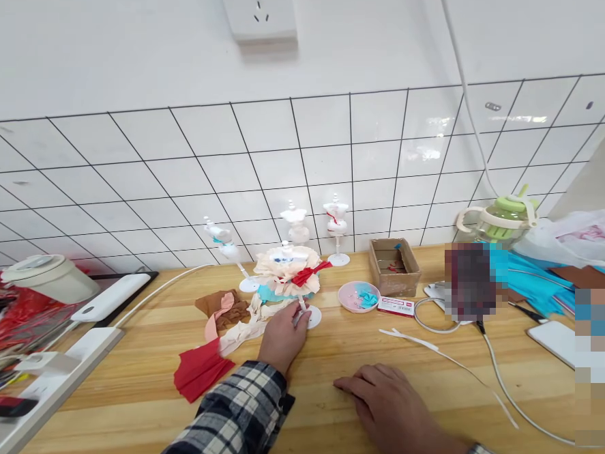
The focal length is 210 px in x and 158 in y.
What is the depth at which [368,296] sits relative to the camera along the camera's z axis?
1.480 ft

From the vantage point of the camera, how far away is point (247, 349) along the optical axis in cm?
40.9

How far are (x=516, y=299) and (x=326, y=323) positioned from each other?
1.322 ft

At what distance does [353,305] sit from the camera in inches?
17.54

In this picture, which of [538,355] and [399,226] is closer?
[538,355]

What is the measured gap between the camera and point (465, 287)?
14.11 inches

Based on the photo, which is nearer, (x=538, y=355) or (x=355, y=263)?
(x=538, y=355)

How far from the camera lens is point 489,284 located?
34.4 cm

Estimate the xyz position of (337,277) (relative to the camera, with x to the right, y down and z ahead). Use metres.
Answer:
(0.094, 0.174, 0.545)

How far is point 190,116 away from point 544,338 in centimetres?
78.7

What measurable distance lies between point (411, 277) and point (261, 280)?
11.40 inches

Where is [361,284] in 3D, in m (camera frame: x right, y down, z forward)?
(0.137, 0.176, 0.474)

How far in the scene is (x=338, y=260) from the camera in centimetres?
59.1

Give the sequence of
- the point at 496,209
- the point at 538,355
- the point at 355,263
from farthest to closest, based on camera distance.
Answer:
the point at 355,263, the point at 496,209, the point at 538,355

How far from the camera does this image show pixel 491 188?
44.6 centimetres

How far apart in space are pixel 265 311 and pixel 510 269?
0.55 m

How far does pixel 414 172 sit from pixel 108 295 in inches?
31.02

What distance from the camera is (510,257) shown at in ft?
1.38

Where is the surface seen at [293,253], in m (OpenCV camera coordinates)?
(-0.011, 0.051, 0.309)

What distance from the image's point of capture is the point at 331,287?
510mm

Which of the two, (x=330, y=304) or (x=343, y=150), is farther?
(x=330, y=304)

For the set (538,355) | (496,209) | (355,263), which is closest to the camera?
(538,355)

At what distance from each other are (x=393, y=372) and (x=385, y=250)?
323 millimetres
